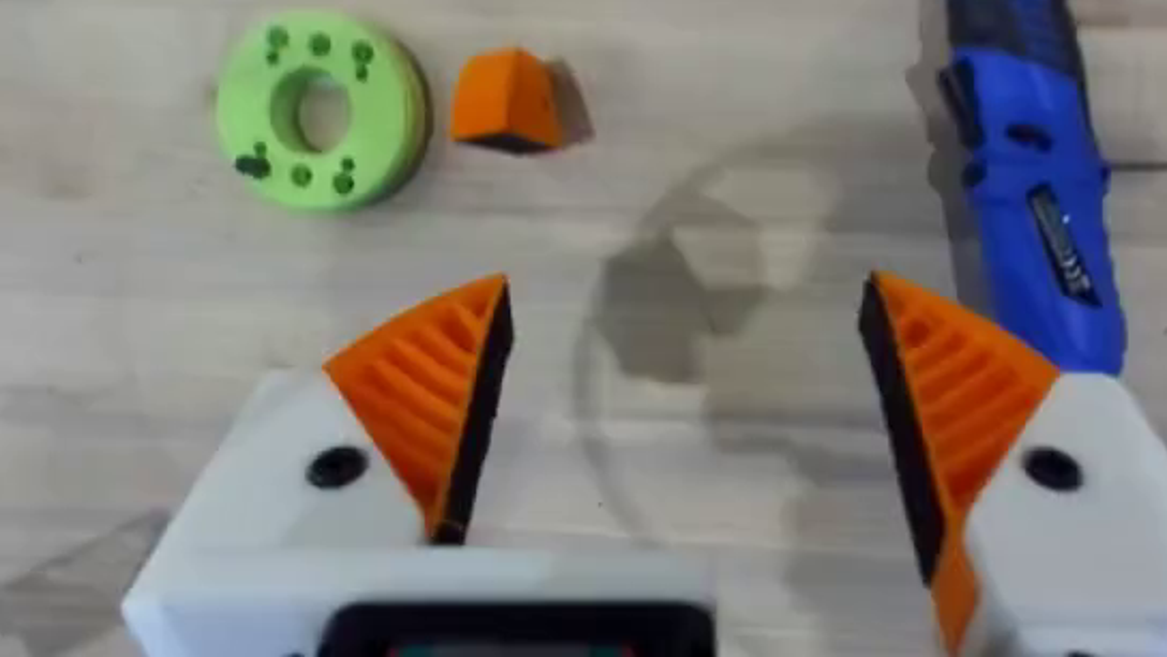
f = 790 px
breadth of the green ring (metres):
0.090
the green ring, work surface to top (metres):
0.022
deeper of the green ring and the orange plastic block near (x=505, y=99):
green ring
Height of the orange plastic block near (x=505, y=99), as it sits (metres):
0.086
